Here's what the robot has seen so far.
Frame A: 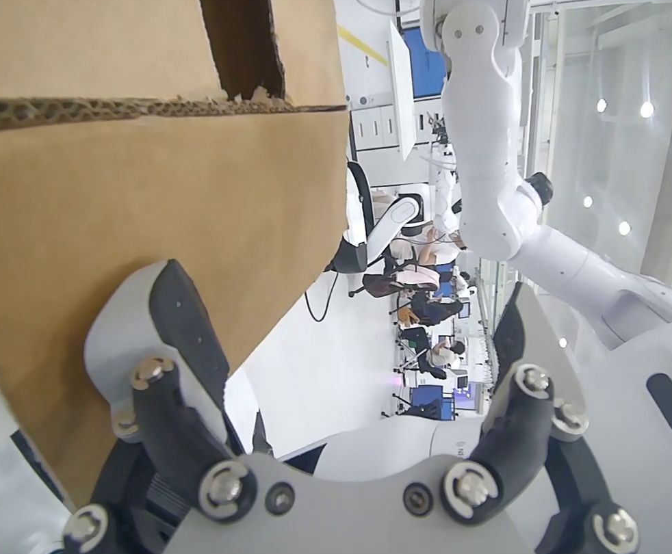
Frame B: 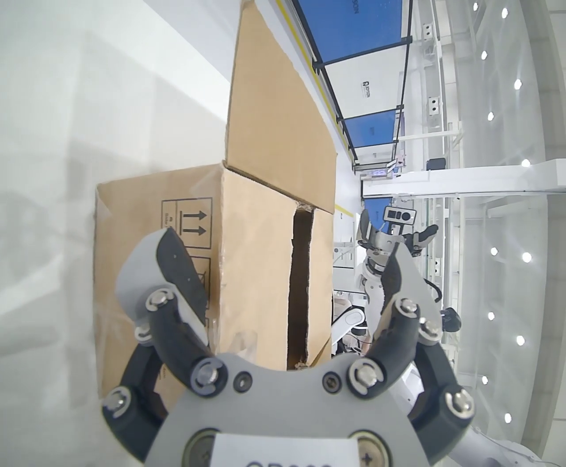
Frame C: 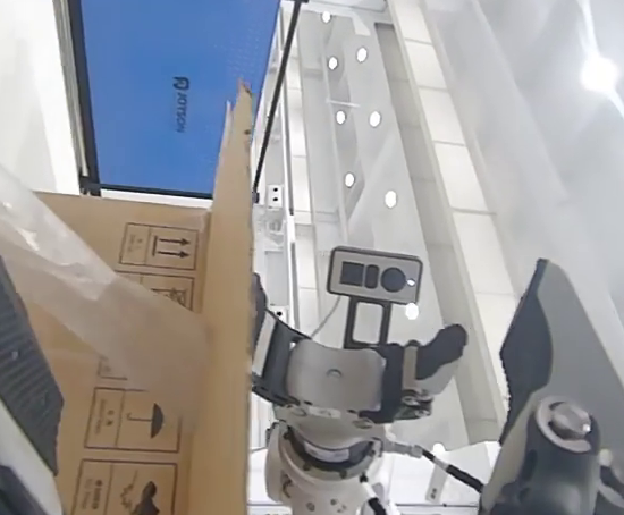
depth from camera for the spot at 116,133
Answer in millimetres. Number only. 3138
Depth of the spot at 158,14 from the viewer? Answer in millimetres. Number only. 2539
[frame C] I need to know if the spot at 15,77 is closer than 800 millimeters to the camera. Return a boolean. True
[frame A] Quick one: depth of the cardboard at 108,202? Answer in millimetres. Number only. 95
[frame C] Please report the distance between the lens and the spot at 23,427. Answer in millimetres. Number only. 86
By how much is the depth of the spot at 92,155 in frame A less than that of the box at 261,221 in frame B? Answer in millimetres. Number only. 73
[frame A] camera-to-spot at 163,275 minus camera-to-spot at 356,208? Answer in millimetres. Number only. -1917
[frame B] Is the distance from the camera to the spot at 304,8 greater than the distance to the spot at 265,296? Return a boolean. True
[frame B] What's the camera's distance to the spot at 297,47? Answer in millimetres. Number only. 2227
